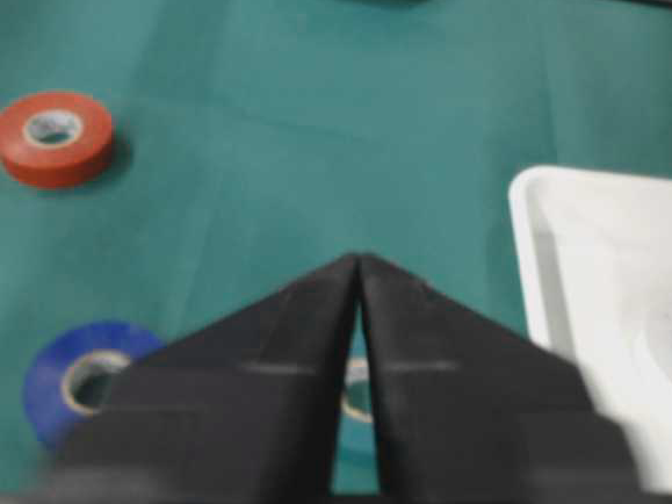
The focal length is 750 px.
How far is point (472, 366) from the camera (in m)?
0.090
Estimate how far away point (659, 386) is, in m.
0.433
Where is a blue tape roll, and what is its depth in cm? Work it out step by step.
Position in the image: (99, 344)
Edge pixels: (28, 417), (127, 323)
Size in pixels = sqrt((127 - 28)^2 + (417 - 323)^2) = 137 px
Actual size: about 6.7 cm
Depth = focal length * actual size / size in pixels = 750 * 6.7 / 137 = 36.7 cm
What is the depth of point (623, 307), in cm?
47.8
